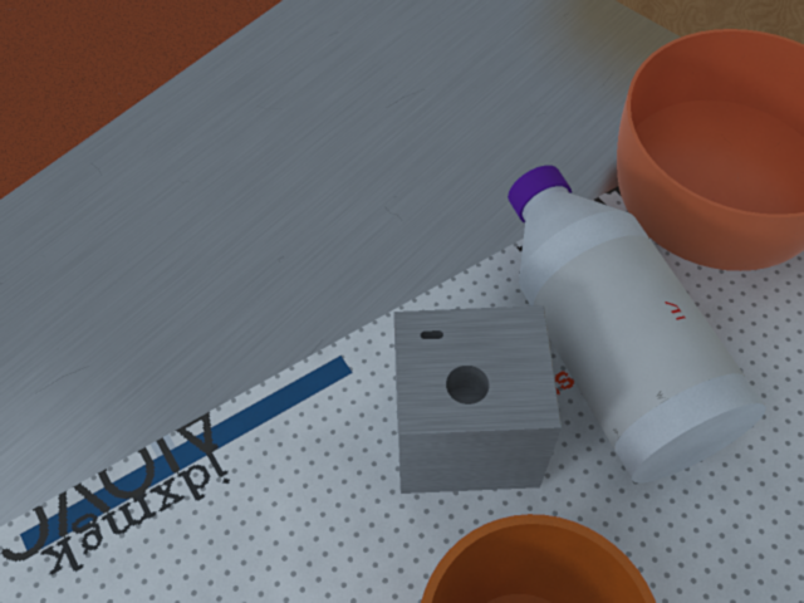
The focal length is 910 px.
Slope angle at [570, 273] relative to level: 38°
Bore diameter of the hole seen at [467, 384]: 1.8 cm
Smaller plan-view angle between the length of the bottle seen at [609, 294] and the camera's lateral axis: 67°
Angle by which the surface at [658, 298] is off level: 12°
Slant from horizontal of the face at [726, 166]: 0°
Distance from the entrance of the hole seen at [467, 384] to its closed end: 2.1 cm
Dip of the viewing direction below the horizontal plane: 59°
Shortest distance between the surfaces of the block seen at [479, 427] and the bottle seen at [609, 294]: 1.1 cm
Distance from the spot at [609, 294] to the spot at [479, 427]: 9.0 cm
